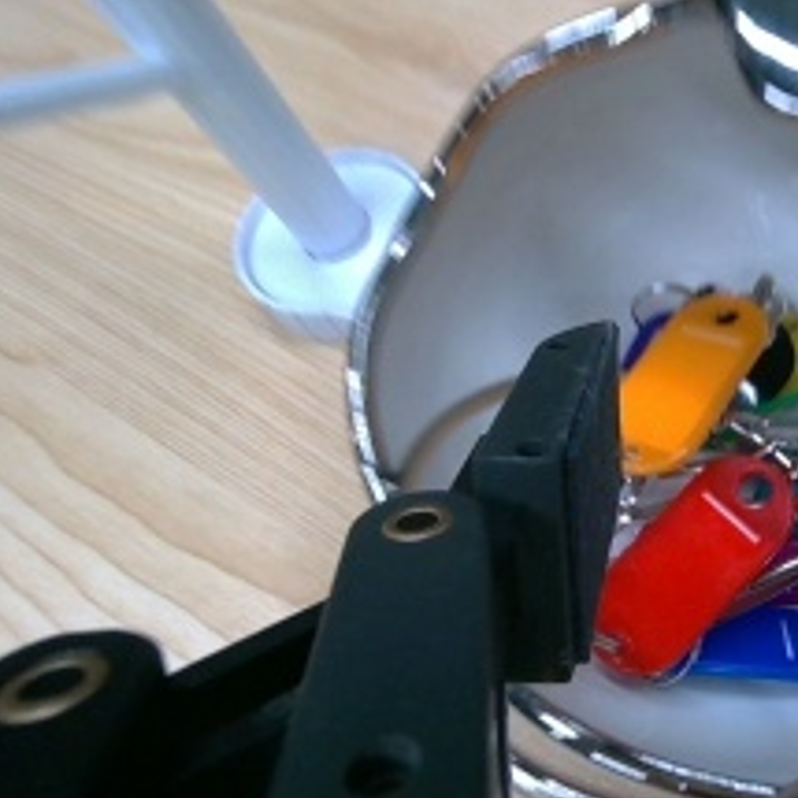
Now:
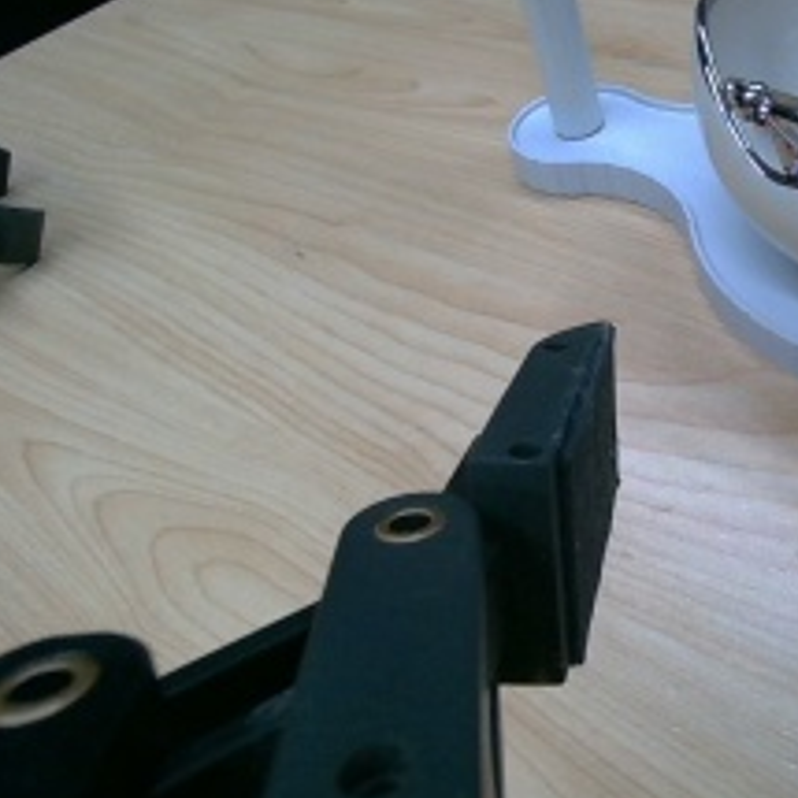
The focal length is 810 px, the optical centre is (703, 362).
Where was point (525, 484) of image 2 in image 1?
on the gripper
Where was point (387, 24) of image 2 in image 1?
out of view
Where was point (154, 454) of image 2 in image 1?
out of view
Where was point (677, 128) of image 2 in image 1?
hidden
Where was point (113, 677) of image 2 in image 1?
on the gripper
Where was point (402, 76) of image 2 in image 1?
hidden
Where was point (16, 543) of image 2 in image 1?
out of view
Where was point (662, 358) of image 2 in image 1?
hidden
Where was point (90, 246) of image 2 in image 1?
out of view
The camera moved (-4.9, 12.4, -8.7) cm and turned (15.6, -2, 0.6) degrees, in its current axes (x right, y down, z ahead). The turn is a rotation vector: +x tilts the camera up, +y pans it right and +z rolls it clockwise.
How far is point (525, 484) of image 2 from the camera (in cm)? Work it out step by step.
Match in image 1: it moves with the camera, so can't triangulate
Estimated depth: about 7.3 cm
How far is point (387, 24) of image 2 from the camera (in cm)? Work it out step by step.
Match in image 1: out of view, so can't triangulate
Estimated depth: about 44.4 cm
